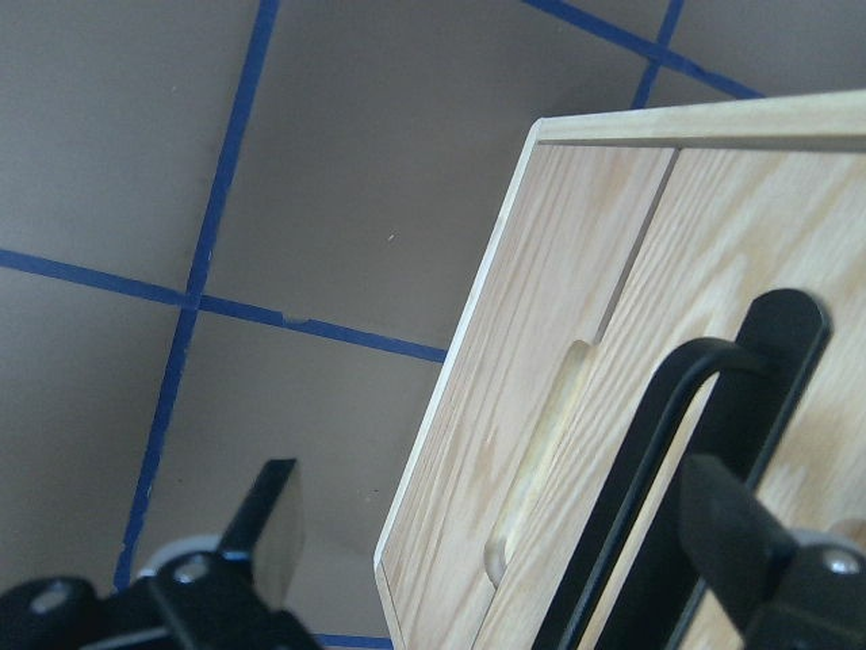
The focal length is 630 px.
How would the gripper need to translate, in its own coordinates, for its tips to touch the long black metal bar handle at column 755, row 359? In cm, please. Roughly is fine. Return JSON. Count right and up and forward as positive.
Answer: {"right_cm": 8, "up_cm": 2, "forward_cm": 3}
